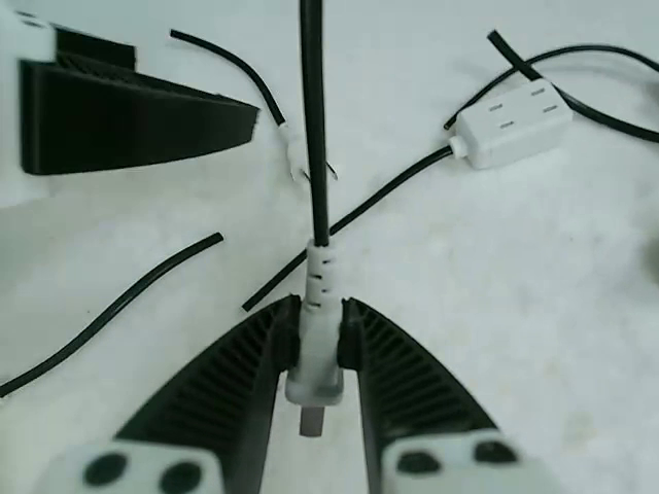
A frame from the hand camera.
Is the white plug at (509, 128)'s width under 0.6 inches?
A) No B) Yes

A

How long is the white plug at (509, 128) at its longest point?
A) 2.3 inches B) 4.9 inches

A

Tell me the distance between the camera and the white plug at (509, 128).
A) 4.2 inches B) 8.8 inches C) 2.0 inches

B

